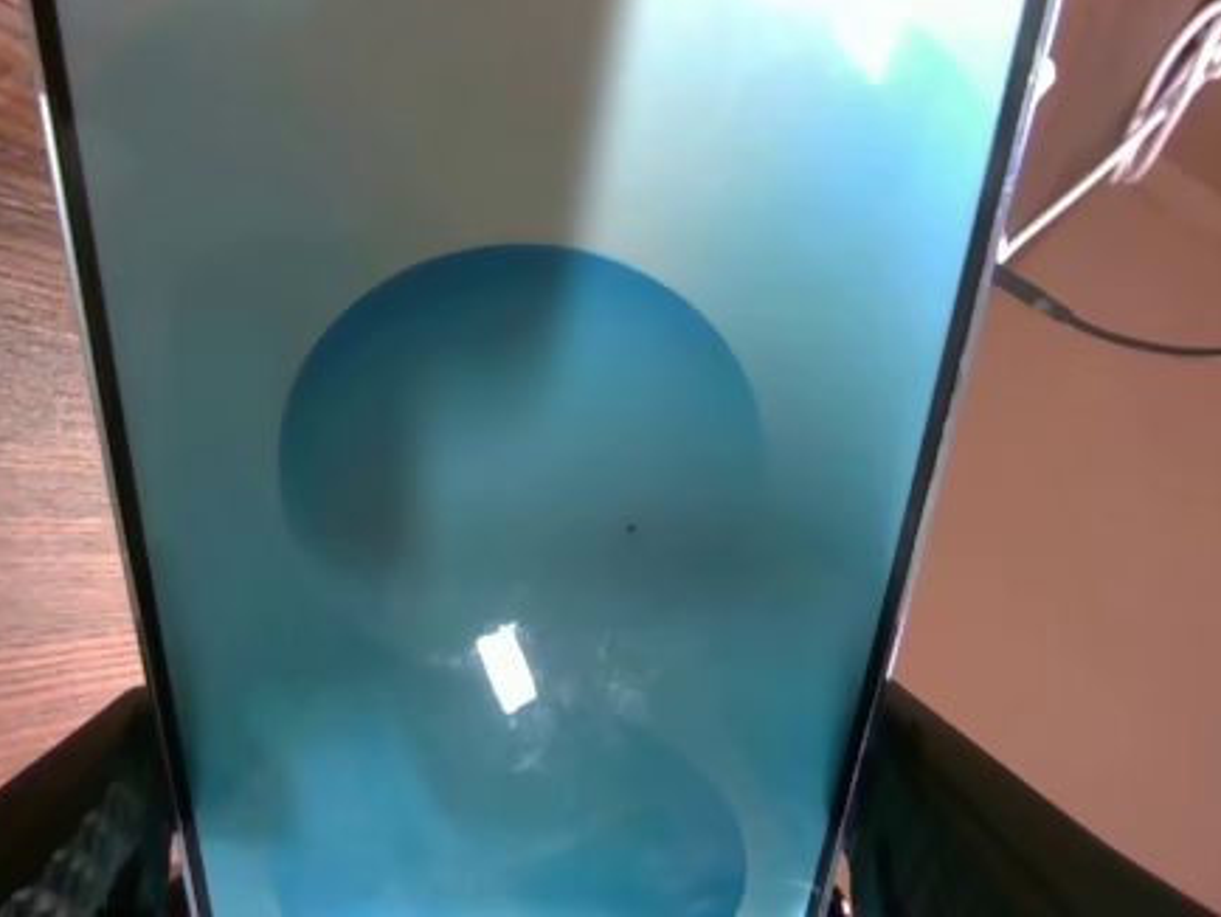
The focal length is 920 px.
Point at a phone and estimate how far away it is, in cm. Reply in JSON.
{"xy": [535, 181], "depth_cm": 7.1}
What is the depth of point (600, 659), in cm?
8.7
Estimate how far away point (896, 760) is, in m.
0.076
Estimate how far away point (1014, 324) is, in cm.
77.3
